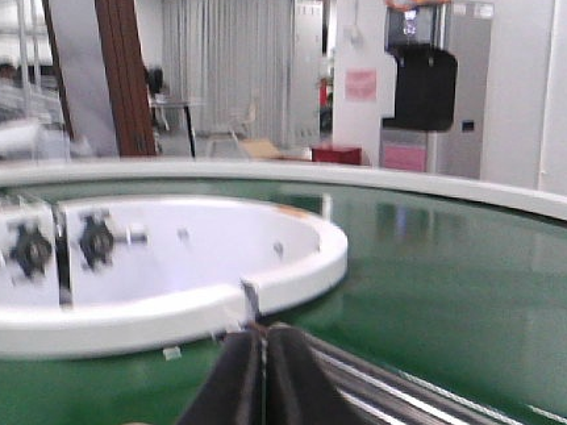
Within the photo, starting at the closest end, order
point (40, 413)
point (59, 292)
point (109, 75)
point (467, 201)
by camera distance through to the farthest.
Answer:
point (40, 413), point (59, 292), point (467, 201), point (109, 75)

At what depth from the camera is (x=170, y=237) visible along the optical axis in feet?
3.819

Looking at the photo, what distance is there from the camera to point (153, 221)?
3.808 feet

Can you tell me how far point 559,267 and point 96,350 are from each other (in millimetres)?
657

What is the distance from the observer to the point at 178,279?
1.157m

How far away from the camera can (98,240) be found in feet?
3.647

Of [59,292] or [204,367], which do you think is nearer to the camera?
[204,367]

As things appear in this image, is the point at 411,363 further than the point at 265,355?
Yes

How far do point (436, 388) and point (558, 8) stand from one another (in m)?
3.230

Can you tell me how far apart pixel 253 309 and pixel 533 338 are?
11.64 inches

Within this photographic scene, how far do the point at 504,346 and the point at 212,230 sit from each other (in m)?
0.605

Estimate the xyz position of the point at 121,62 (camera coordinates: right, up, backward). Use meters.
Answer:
(-0.503, 0.469, -2.014)

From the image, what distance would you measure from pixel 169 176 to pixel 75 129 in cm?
80.1

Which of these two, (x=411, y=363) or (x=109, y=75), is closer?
(x=411, y=363)

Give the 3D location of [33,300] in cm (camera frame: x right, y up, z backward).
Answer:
(-40.8, -14.4, -105.1)

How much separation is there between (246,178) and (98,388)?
1166 millimetres

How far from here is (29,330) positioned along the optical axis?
0.607 metres

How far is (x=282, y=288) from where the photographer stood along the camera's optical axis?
0.737 metres

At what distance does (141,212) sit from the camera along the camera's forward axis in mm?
1158

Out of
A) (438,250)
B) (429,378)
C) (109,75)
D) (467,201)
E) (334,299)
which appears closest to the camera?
(429,378)

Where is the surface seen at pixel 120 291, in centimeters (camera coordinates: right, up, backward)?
(-29.1, -14.1, -115.1)

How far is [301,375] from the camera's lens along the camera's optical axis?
0.097m

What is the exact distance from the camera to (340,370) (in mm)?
614
